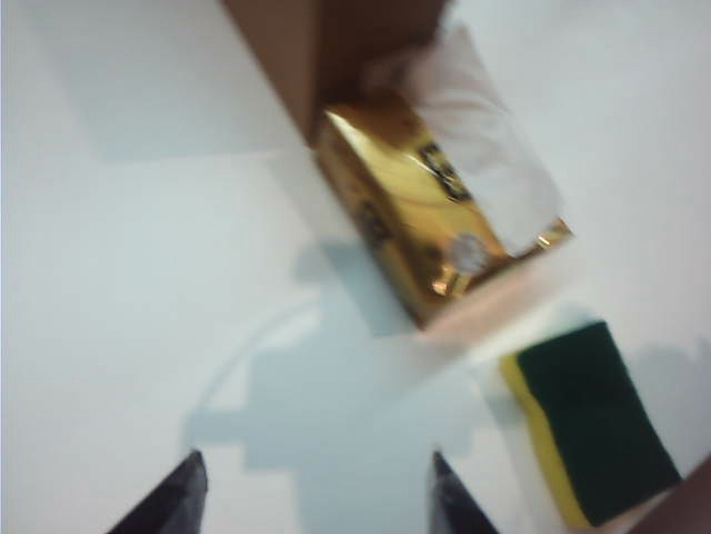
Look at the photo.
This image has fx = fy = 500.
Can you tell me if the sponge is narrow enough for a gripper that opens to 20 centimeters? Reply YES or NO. YES
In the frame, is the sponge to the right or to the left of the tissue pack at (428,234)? right
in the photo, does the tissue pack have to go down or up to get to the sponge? down
